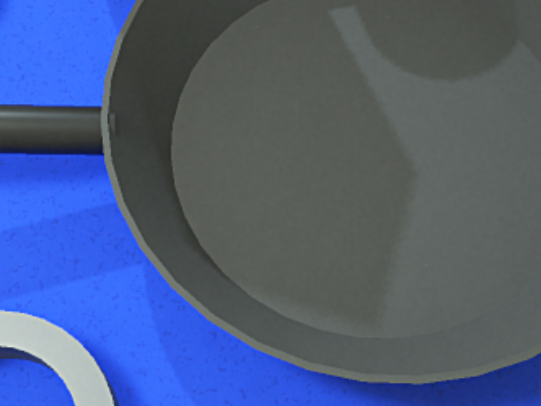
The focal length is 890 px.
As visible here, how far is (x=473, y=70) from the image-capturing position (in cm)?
43.8

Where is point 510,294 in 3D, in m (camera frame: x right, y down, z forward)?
(0.102, 0.039, 0.397)

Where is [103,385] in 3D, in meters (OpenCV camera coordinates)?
(-0.068, 0.074, 0.359)

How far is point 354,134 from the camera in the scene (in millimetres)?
425

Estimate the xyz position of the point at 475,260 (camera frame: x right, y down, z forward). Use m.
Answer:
(0.088, 0.025, 0.402)

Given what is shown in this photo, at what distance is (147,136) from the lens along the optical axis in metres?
0.405

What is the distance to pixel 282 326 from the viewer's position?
37.5 centimetres

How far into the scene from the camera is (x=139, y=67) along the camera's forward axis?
0.405 metres

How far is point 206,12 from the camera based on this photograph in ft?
1.425

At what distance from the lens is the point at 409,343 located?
380 mm

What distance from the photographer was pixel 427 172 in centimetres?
41.8

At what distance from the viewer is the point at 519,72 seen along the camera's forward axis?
0.438 metres
